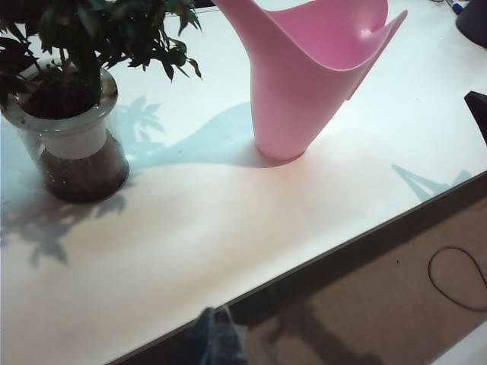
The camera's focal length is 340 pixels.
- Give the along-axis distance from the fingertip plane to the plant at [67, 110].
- 27.4 centimetres.
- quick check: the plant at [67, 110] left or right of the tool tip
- Left.
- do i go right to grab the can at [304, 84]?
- Yep.
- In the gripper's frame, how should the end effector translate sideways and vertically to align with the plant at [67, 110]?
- 17.7 centimetres left, 2.6 centimetres down.
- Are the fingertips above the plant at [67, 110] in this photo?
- Nope.
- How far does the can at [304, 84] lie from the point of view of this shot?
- 37.2 centimetres.
